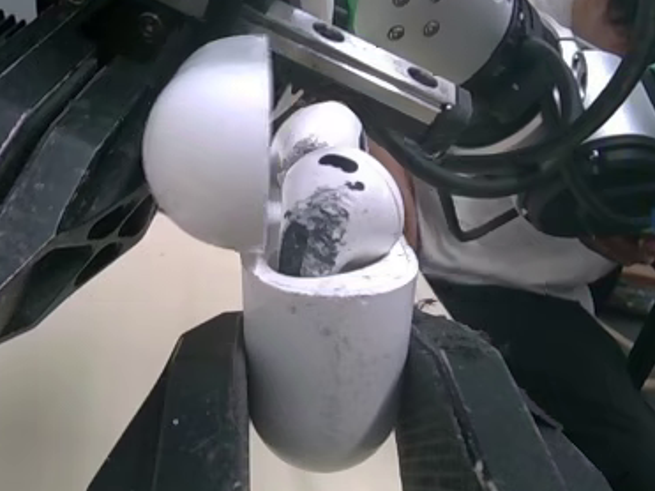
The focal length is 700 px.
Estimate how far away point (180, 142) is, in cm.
8.2
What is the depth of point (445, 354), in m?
0.077
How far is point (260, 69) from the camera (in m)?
0.088
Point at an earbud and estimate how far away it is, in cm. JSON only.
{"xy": [343, 211], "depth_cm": 8.0}
